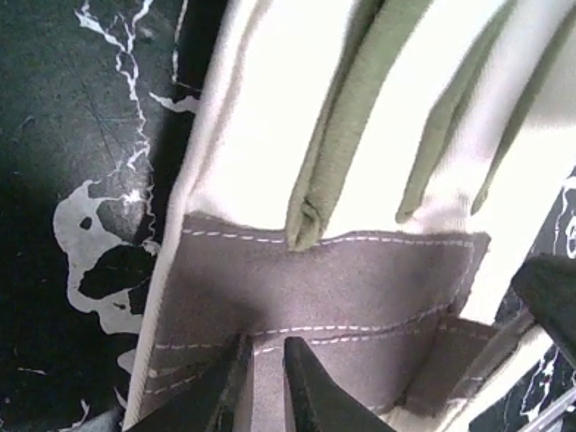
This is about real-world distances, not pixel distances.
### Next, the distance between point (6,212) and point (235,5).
5.7 cm

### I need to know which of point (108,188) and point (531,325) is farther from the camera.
Point (531,325)

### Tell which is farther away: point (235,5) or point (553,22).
Point (553,22)

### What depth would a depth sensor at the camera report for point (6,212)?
10.4 cm

